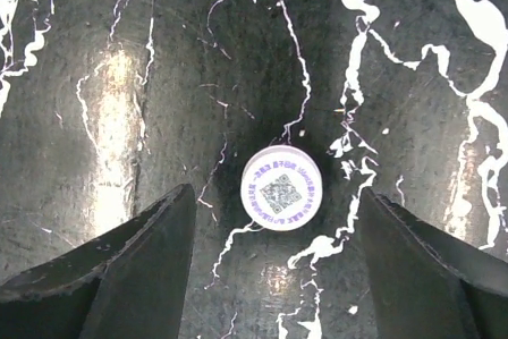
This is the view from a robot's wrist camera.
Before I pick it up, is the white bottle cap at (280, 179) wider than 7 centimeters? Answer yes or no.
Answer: No.
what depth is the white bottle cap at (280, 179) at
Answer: 0.159 meters.
